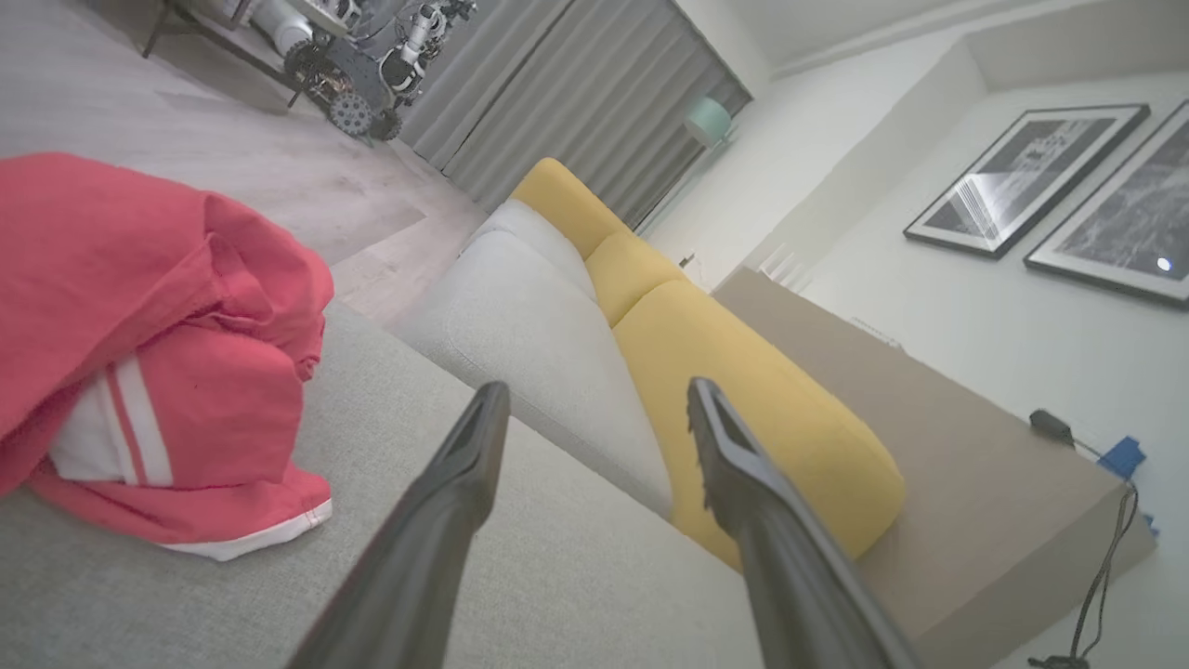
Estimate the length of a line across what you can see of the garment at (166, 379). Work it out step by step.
True span ≈ 16.8 cm
Edge pixels: (166, 180), (166, 545)
Span in the image = 545 - 180 = 365 px
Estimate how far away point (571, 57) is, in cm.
327.9
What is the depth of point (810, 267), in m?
2.07
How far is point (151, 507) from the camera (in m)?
0.20
